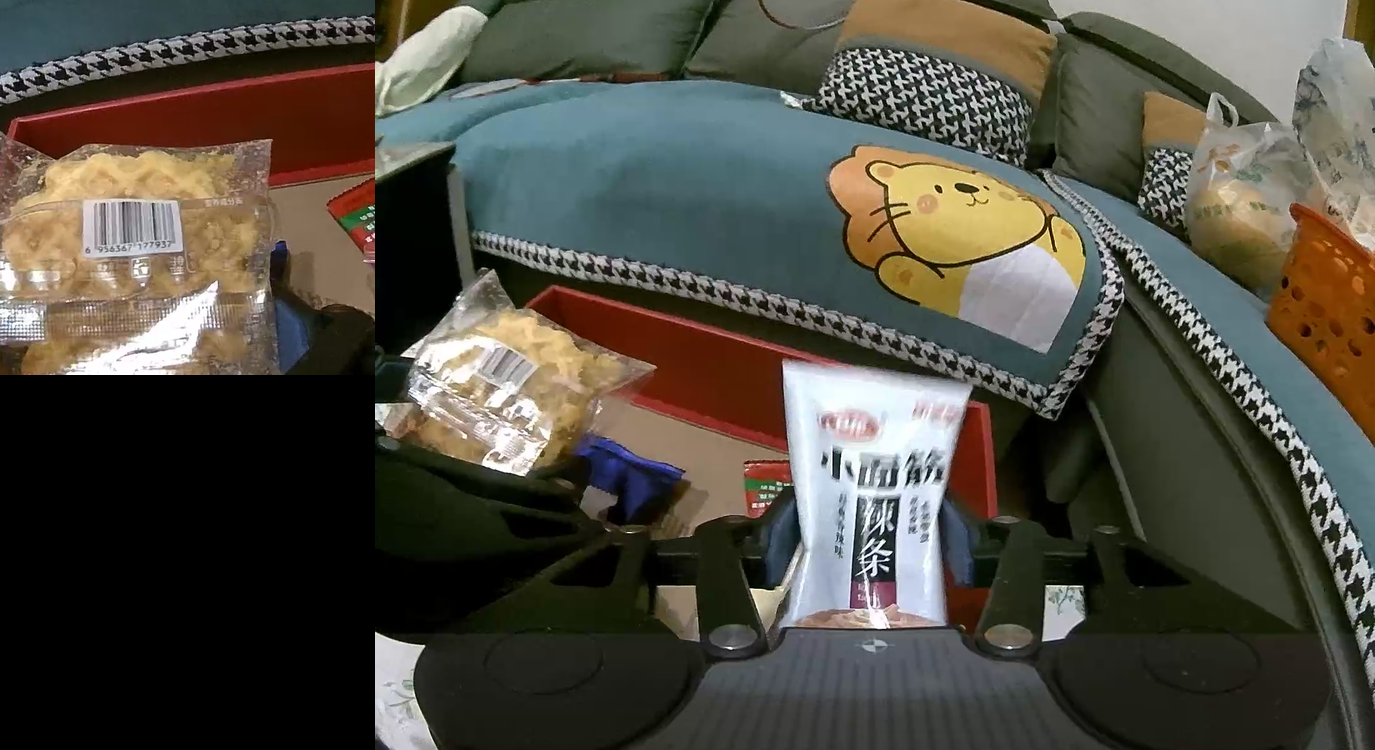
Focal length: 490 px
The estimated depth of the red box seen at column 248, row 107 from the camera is 9.7 inches.
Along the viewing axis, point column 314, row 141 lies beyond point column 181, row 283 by 5.3 inches.
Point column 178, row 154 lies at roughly 6.1 inches from the camera.
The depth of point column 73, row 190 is 5.6 inches.
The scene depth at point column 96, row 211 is 5.2 inches.
